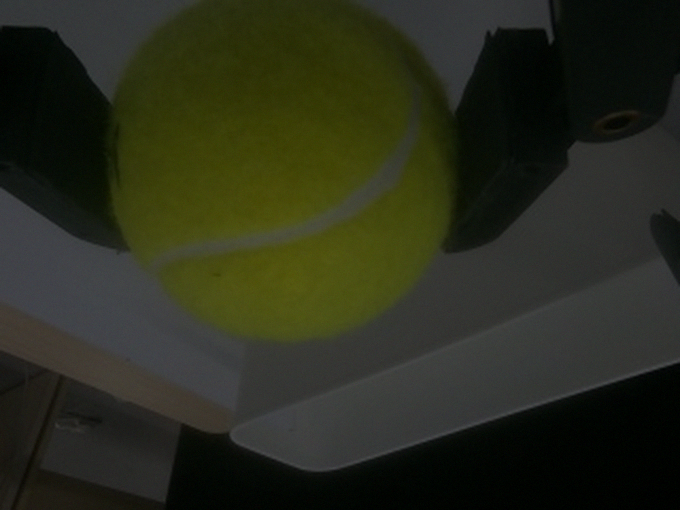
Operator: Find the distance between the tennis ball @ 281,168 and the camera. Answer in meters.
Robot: 0.07
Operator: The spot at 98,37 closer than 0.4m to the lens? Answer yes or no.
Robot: Yes
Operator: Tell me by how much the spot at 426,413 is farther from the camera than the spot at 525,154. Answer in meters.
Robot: 0.24
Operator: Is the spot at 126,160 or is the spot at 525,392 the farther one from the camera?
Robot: spot at 525,392
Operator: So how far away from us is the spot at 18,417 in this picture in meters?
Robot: 1.53
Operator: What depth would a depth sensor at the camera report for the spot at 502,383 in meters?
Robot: 0.28
